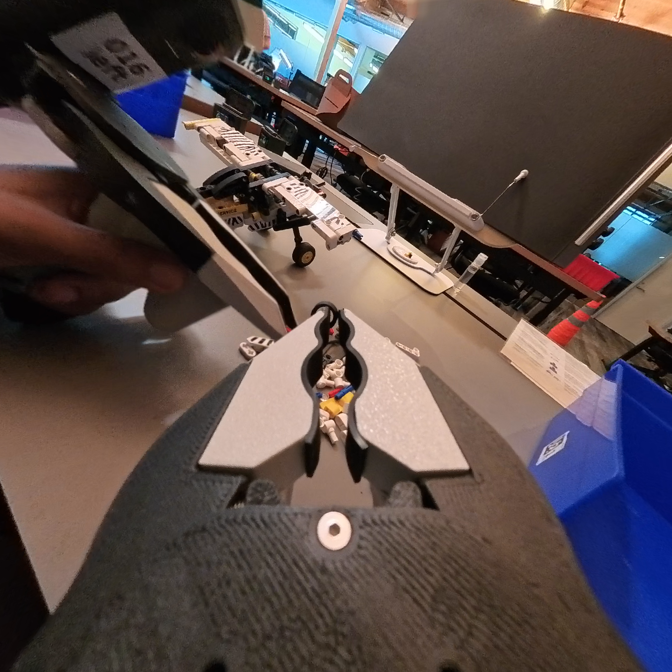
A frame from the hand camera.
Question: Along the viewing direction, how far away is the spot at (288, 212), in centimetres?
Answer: Roughly 33 cm.

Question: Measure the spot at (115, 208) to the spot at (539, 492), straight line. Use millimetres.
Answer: Just about 197 mm.

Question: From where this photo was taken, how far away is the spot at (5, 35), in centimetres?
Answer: I'd estimate 11 cm.

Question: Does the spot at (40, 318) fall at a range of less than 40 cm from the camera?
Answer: Yes.

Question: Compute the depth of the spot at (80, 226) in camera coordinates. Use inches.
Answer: 5 in from the camera.

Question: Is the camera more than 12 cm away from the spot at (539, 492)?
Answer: No.

